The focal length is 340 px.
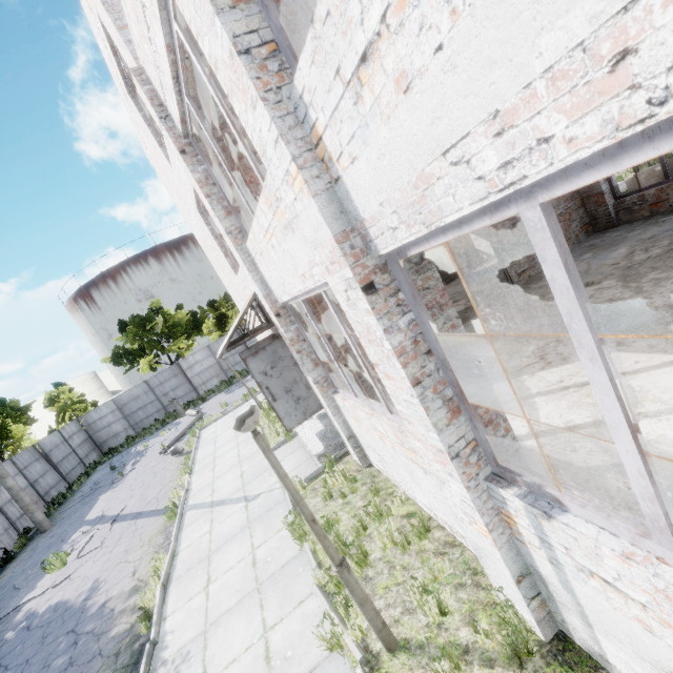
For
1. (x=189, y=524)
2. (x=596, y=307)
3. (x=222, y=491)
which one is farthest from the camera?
(x=222, y=491)

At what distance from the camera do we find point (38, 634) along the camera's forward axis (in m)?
8.12

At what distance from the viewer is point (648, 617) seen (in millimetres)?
2086

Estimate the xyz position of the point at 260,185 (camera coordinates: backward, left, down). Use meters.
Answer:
(-7.35, 1.66, -3.29)

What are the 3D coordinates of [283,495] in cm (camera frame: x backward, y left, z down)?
(-824, 130, 390)

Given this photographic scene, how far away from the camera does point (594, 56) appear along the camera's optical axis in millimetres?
953

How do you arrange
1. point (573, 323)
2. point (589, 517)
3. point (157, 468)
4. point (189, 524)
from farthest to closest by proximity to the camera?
point (157, 468), point (189, 524), point (589, 517), point (573, 323)

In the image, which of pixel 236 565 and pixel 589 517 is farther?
pixel 236 565

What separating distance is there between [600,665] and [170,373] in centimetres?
3149

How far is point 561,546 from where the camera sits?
2.52 meters

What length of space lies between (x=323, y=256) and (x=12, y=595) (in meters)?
16.2

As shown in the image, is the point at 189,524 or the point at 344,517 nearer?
the point at 344,517

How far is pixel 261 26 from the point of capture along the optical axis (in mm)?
2361

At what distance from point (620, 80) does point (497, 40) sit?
43 cm

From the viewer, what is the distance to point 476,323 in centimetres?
873

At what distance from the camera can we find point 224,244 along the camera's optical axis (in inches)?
400

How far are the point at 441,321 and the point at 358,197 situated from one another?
1240 mm

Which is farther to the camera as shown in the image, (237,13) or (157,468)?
(157,468)

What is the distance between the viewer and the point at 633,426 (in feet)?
5.40

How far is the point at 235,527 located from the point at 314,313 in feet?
17.9

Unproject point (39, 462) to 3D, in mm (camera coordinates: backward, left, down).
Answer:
(-21016, 18553, 7848)

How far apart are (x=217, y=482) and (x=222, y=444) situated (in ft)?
11.7

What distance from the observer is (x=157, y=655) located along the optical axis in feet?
18.6
